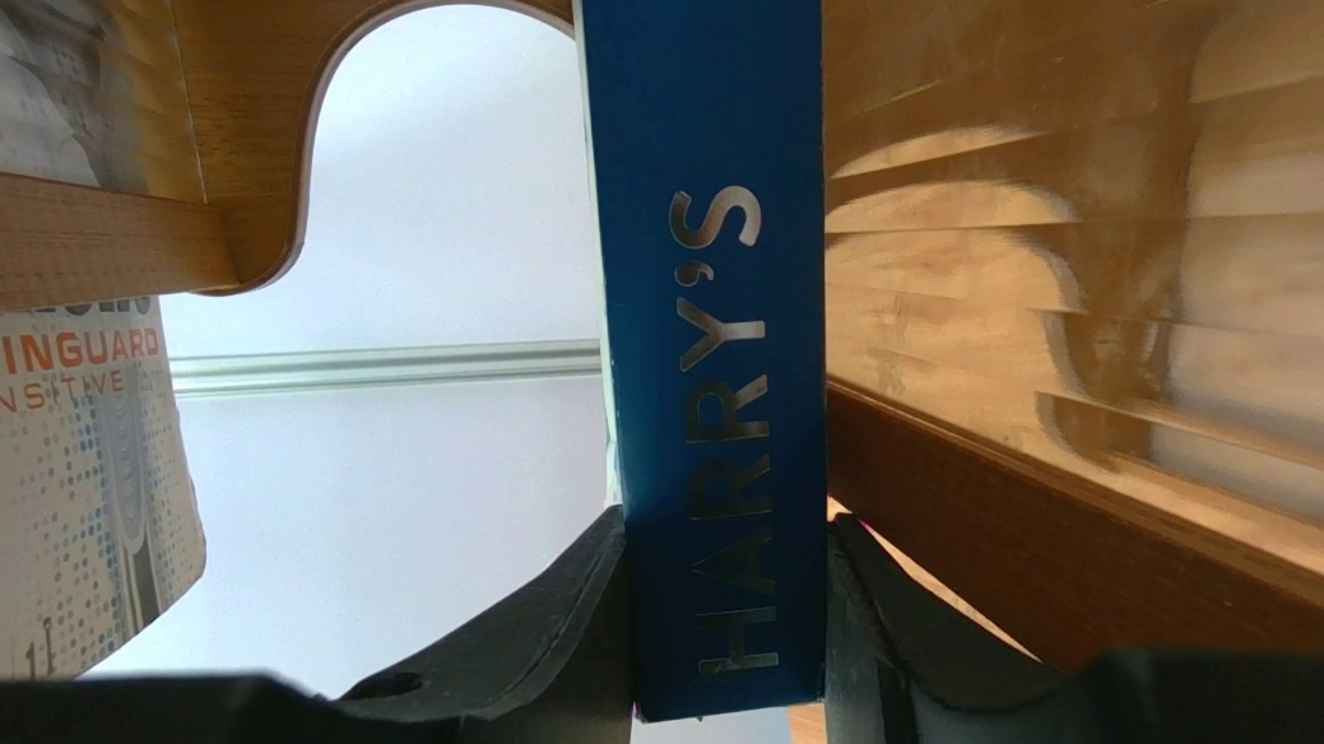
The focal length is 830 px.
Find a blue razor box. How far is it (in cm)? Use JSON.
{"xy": [701, 49], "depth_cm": 10.7}
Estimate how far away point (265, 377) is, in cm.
81.2
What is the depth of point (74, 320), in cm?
15.0
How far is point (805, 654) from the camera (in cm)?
13.2
